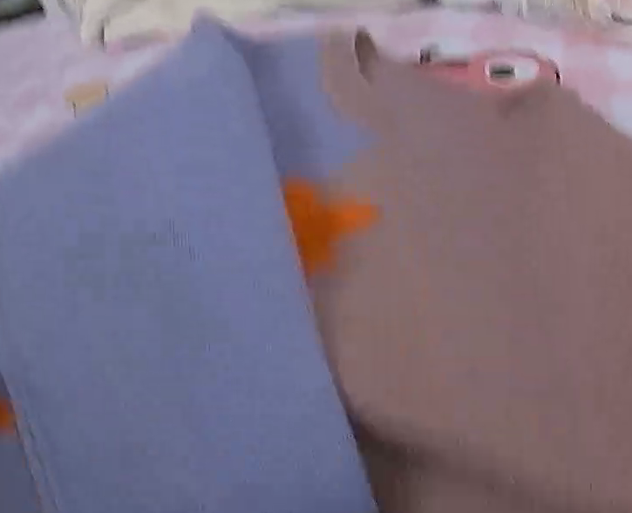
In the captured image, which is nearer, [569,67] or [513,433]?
[513,433]

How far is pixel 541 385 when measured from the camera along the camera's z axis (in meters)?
0.154

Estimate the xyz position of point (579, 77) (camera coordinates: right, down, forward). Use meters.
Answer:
(0.134, -0.097, 0.309)

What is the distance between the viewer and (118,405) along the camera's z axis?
0.168 metres

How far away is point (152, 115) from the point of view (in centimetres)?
25.0

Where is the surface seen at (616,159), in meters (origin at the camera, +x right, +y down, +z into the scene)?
(0.104, -0.037, 0.209)

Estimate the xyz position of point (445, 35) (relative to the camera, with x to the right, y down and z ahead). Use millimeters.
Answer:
(74, -131, 360)

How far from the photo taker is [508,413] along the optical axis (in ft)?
0.496

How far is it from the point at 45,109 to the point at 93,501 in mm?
336

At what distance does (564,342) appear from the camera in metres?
0.161

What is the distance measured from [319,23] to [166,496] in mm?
328

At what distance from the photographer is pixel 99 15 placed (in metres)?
0.461

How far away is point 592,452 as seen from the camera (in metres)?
0.144

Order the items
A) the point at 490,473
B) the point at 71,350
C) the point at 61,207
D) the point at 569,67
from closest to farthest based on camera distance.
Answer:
the point at 490,473 → the point at 71,350 → the point at 61,207 → the point at 569,67

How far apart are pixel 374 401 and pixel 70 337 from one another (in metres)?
0.095

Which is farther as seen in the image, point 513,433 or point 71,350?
point 71,350

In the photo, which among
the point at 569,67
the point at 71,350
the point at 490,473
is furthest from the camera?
the point at 569,67

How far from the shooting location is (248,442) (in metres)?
0.153

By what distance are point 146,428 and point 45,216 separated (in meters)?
0.105

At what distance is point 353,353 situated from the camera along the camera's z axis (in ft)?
0.550

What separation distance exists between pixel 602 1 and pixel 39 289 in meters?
0.324

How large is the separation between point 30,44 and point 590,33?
1.471 ft

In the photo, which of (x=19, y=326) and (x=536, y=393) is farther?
(x=19, y=326)
